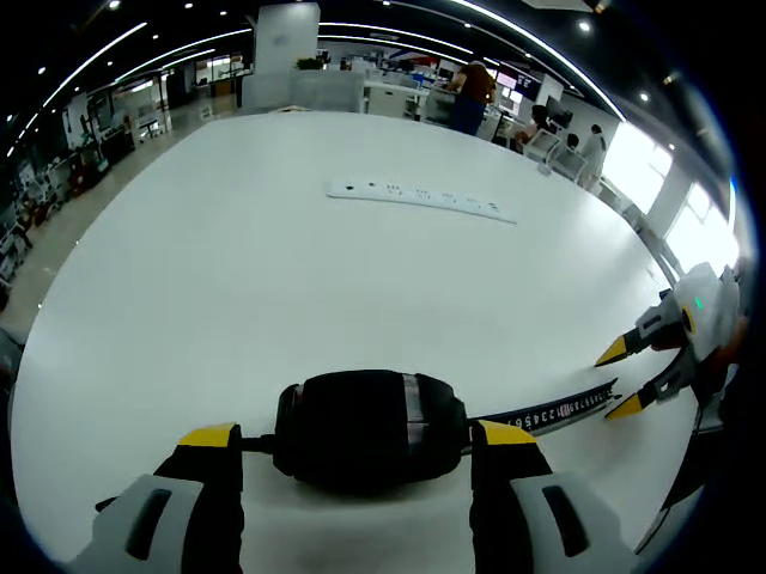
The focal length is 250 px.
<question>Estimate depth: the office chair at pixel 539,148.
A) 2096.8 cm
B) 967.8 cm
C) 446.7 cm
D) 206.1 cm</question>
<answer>D</answer>
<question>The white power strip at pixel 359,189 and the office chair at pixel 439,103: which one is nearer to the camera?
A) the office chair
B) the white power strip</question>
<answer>B</answer>
